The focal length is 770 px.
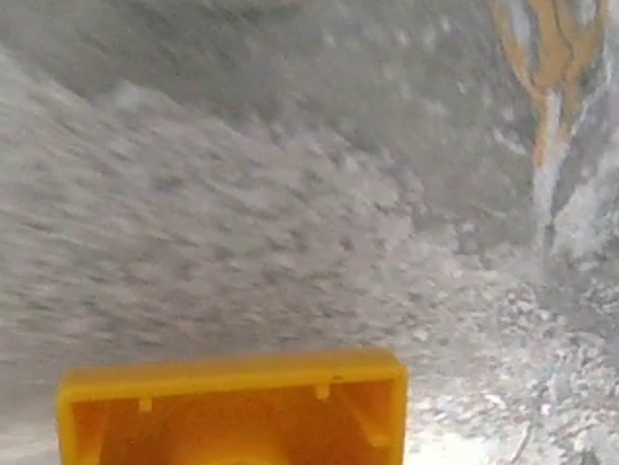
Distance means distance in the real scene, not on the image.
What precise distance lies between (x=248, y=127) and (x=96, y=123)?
0.02 metres

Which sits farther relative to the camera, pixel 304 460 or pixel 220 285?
pixel 220 285

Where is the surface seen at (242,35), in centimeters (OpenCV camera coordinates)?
(-0.9, -2.6, 10.2)

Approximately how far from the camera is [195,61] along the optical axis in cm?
10.2

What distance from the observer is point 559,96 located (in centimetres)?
11.2

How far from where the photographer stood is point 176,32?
10.0 cm

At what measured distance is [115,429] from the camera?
7.3 cm

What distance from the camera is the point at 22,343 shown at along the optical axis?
0.10 m

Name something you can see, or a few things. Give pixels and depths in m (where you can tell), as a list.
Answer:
- yellow lego brick (234, 444)
- grey tabletop (370, 162): 0.109 m

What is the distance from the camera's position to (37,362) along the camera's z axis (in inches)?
4.16

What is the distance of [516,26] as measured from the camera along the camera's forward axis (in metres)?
0.11

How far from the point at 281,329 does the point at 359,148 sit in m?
0.03

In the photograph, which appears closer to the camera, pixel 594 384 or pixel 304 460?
pixel 304 460

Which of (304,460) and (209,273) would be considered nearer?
(304,460)

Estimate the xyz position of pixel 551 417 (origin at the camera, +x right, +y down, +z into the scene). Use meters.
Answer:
(0.037, 0.028, 0.122)

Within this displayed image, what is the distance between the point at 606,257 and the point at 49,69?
0.276ft

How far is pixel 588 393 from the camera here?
0.12m

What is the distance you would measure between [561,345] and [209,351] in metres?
0.05
